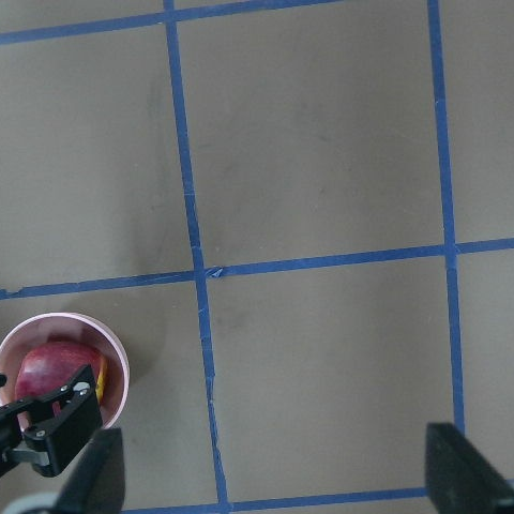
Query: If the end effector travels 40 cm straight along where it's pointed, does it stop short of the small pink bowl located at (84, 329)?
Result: No
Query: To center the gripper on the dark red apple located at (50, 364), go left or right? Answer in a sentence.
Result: Relative to my fingers, the dark red apple located at (50, 364) is on my left.
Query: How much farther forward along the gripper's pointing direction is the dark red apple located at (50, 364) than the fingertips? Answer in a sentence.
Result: The axial distance from the jaws to the dark red apple located at (50, 364) is 256 mm.
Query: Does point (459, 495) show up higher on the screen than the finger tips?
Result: No.
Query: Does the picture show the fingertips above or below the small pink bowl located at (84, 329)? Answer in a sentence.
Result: The fingertips appear below the small pink bowl located at (84, 329) in the picture.
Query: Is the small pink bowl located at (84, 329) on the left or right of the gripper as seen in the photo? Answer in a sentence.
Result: The side of the gripper that the small pink bowl located at (84, 329) is on is the left.
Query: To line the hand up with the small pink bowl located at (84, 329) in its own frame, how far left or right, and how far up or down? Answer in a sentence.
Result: The sideways and vertical offset from the gripper's axis to the small pink bowl located at (84, 329) is 153 mm to the left and 38 mm down.
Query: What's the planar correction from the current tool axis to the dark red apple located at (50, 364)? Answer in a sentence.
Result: To line the gripper up with the dark red apple located at (50, 364) in its own frame, it should move 170 mm to the left and 59 mm down.
